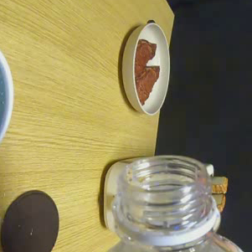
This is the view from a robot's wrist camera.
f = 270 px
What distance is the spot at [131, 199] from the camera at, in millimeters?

Somewhere near 80 millimeters.

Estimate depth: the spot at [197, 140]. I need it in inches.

Depth: 26.4 inches.

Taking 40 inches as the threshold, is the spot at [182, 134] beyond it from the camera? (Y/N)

N

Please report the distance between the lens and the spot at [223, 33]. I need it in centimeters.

It's roughly 72.5 centimeters from the lens.

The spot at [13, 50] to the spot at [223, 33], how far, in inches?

24.8 inches

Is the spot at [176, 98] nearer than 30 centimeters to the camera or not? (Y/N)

N

